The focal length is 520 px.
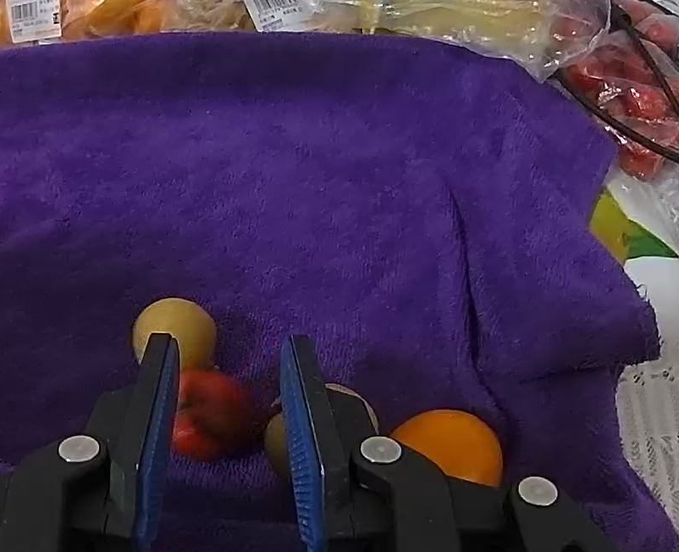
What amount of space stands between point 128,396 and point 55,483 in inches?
1.10

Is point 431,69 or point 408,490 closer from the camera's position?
point 408,490

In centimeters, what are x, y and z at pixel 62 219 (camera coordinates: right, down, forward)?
(-10.9, -2.1, 18.5)

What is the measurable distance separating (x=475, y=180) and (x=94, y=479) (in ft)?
0.55

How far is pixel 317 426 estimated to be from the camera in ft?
0.29

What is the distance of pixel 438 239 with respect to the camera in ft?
0.60

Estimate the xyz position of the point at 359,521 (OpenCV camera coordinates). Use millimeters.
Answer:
(5, 37, 74)

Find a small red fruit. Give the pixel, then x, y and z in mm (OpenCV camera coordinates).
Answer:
(212, 414), at (-31, 36, 127)

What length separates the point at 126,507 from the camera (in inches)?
2.66

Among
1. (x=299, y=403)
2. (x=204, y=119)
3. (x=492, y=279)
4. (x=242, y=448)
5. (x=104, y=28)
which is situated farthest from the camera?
(x=104, y=28)

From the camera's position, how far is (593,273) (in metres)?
0.14

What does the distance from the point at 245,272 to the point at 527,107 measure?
13.2cm

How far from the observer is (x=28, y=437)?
0.435 feet

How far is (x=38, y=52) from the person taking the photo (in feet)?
0.70

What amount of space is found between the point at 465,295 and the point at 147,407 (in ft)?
0.36

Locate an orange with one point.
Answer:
[449,443]

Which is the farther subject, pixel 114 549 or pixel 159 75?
pixel 159 75

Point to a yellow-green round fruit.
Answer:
[173, 325]

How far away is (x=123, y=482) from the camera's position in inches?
2.77

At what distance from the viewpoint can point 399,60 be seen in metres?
0.22
